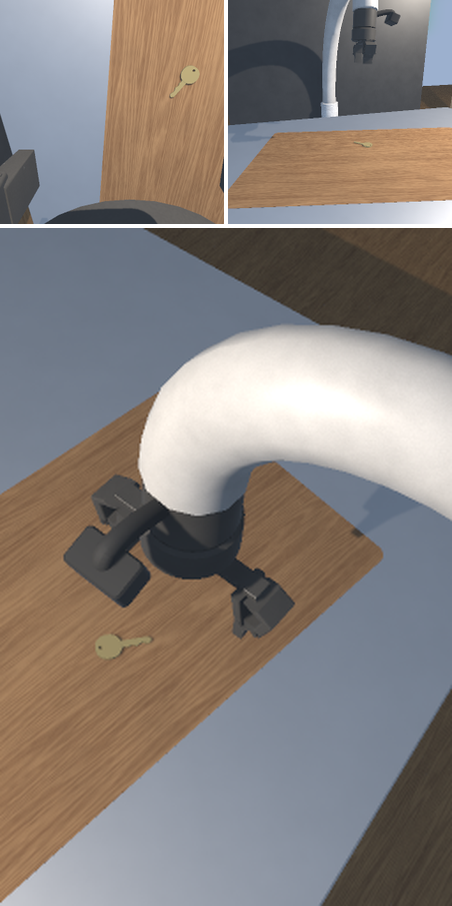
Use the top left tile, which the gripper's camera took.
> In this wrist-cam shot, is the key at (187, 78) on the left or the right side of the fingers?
Right
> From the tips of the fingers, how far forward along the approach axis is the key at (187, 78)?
0.220 m
